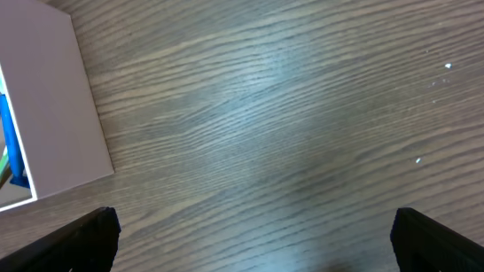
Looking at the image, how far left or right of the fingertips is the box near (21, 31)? 20.0cm to the left.
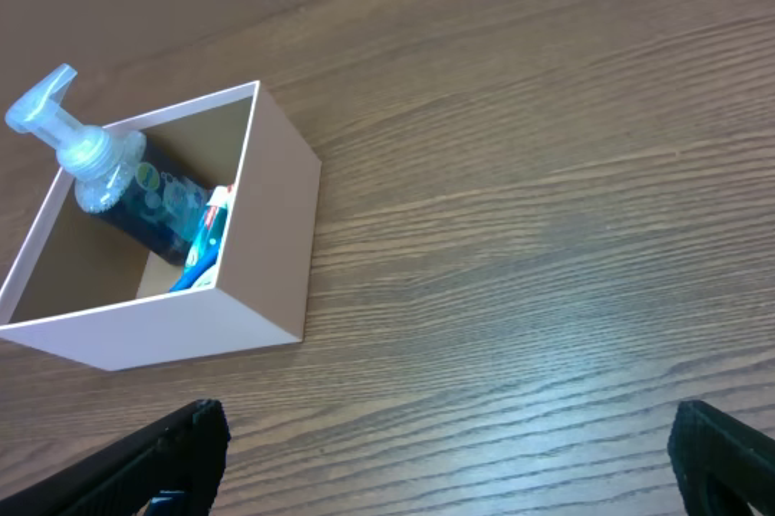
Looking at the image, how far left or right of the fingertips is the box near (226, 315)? 14.5cm to the left.
